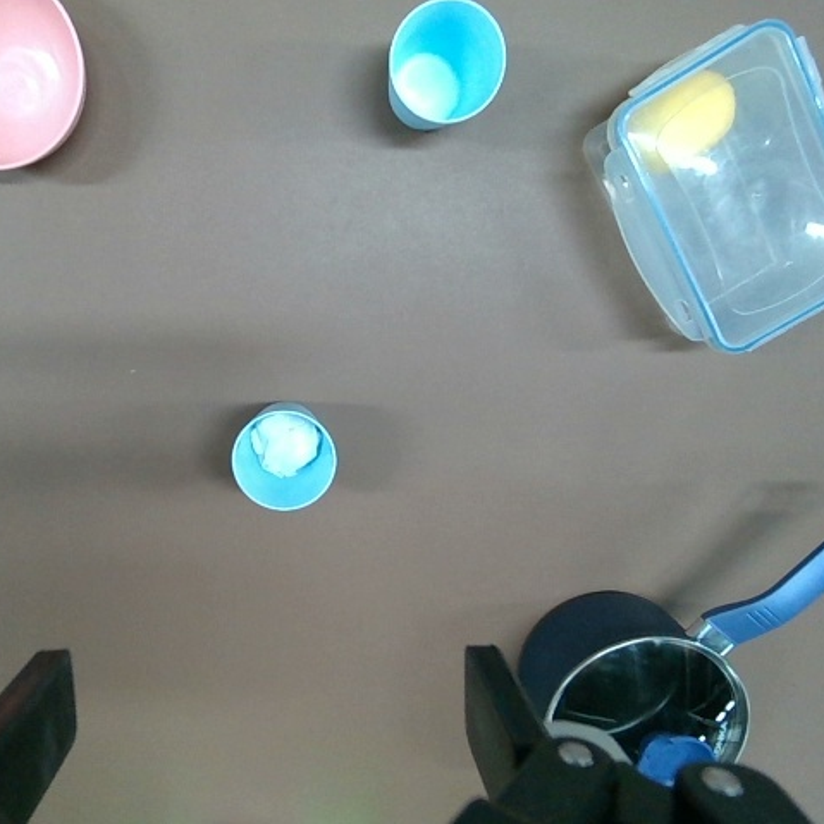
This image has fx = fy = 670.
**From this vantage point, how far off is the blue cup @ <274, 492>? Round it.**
That's 21 inches.

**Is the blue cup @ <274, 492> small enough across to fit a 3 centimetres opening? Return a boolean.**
False

